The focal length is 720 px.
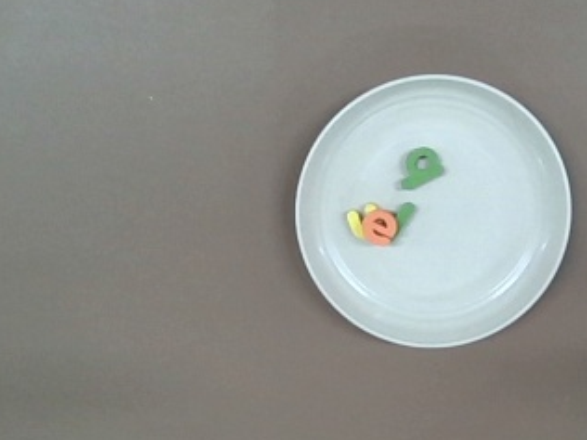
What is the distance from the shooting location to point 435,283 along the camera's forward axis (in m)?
0.540

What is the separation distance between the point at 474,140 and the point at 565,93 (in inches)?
2.92

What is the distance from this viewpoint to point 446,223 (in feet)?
1.741

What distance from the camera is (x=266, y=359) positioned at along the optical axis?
0.573 m

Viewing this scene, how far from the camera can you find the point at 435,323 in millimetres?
538

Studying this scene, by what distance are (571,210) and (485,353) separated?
129mm

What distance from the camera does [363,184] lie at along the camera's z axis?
0.534m

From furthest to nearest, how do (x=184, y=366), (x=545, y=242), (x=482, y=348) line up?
(x=184, y=366) → (x=482, y=348) → (x=545, y=242)

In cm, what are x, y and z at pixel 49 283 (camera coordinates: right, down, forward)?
(-18.6, 5.0, 58.8)

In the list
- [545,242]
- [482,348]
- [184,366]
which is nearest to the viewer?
[545,242]

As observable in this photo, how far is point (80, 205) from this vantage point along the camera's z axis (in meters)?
0.573

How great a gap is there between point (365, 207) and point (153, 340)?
0.655 feet

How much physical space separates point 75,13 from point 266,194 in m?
0.183

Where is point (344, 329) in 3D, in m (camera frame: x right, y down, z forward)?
(0.041, 0.086, 0.560)

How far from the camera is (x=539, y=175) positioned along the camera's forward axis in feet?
1.663

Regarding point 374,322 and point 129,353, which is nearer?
point 374,322

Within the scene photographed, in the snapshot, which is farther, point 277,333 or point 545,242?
point 277,333

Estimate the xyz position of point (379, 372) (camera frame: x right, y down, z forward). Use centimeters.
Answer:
(6.9, 12.1, 56.1)

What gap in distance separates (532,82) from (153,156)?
0.283 m

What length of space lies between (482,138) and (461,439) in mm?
242

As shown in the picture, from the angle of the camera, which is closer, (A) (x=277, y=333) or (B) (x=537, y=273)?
(B) (x=537, y=273)

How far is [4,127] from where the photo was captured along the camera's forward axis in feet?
1.870

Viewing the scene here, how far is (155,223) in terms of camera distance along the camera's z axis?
1.861ft
